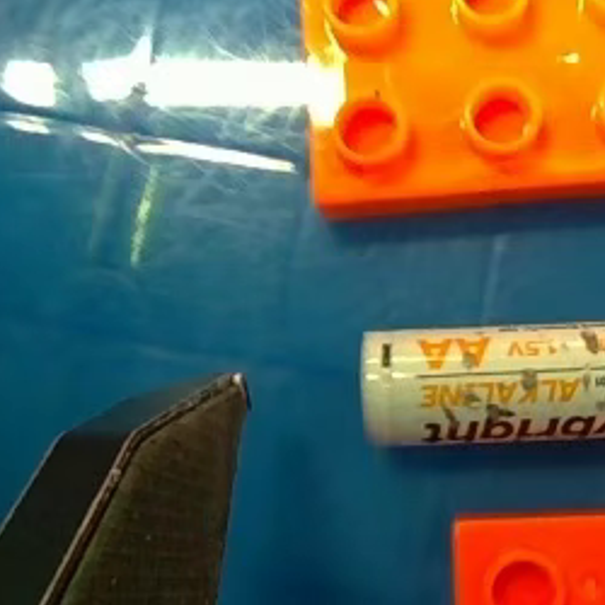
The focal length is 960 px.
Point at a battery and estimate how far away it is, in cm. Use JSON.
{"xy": [569, 383], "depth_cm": 10.5}
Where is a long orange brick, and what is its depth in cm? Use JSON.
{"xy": [560, 66], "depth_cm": 11.4}
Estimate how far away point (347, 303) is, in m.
0.12
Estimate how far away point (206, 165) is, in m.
0.12
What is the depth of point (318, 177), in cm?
11.5
